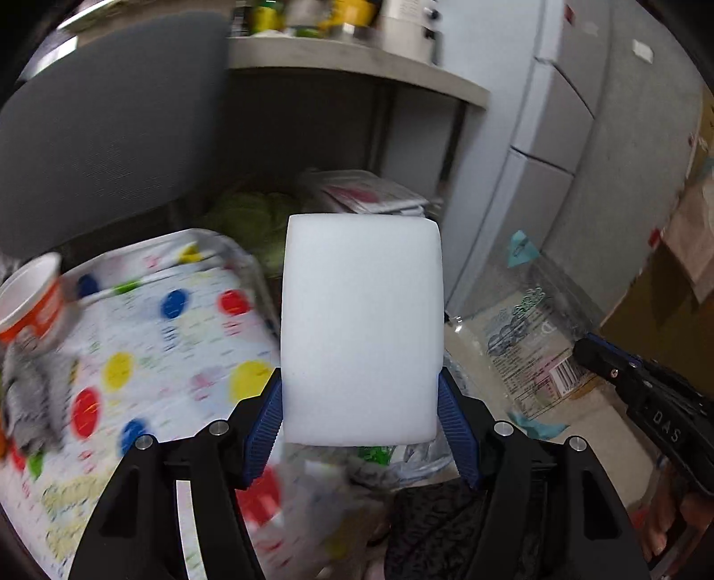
Along the viewing direction, how far away is pixel 476,267? Use cm. Format: JSON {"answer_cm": 73.7}
What is the depth value of pixel 342,307? Use cm. Format: JSON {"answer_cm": 10.8}
Pixel 235,207 is how far from the camera? Use cm. Format: JSON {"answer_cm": 58.7}
Taking 3.5 centimeters as the threshold, is pixel 261,408 beyond it from the camera? Format: JSON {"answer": true}
